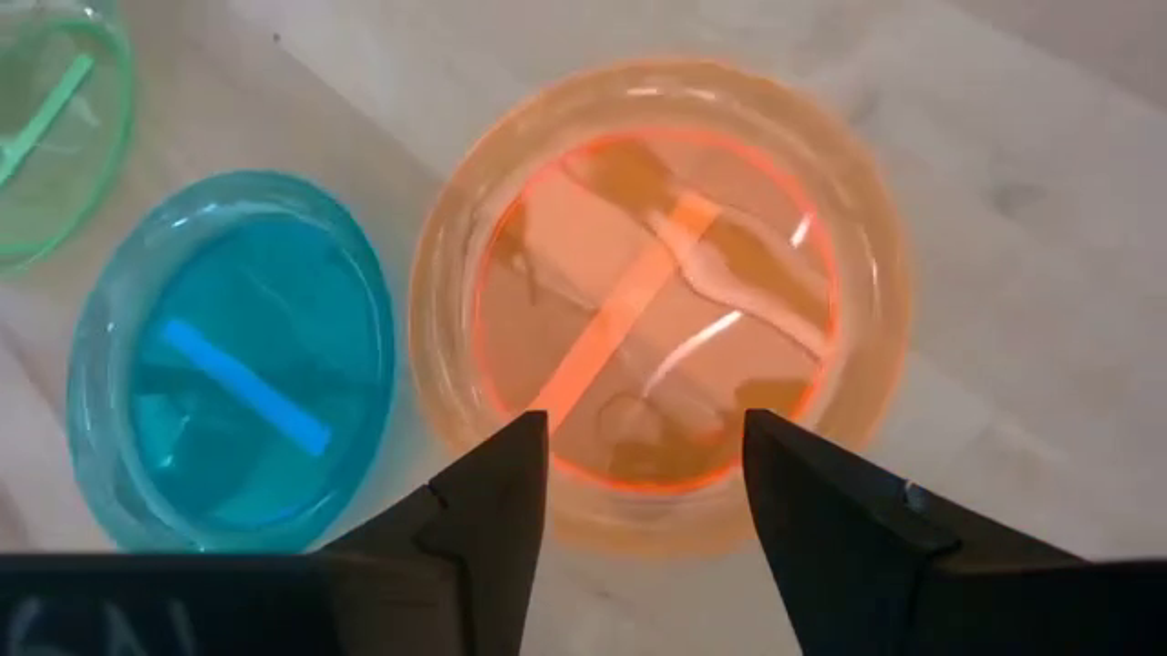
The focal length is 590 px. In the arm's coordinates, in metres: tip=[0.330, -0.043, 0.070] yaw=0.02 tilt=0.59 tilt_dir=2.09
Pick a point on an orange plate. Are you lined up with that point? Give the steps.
Orange plate: at (657, 294)
Spot straight below the gripper: (697, 431)
Offset right in the image: about -0.012 m
Offset up in the image: about 0.044 m
Image right, in the arm's axes = (cos(yaw), sin(yaw)) = (cos(0.02), sin(0.02)) = (1.000, 0.020)
Image up, in the arm's axes = (-sin(yaw), cos(yaw)) = (-0.020, 1.000)
Move = offset right * image right + offset up * image up = -0.012 * (1.000, 0.020) + 0.044 * (-0.020, 1.000) = (-0.013, 0.044) m
New position = tip + move = (0.330, -0.043) + (-0.013, 0.044) = (0.317, 0.001) m
Length of the move = sqrt((-0.013)^2 + 0.044^2) = 0.046 m
Lined up (within 0.02 m)? 0.046 >= 0.02, so no
